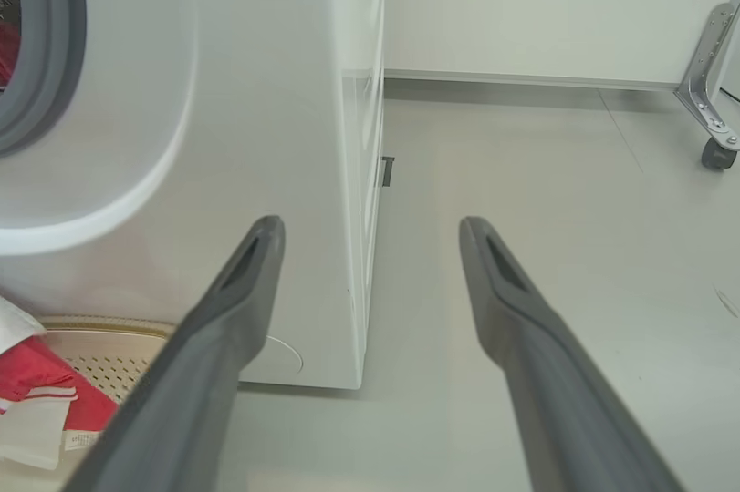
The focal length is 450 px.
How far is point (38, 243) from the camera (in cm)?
32.4
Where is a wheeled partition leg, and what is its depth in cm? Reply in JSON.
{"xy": [724, 145], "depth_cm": 69.0}
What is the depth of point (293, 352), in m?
0.389
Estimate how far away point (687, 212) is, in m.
0.646
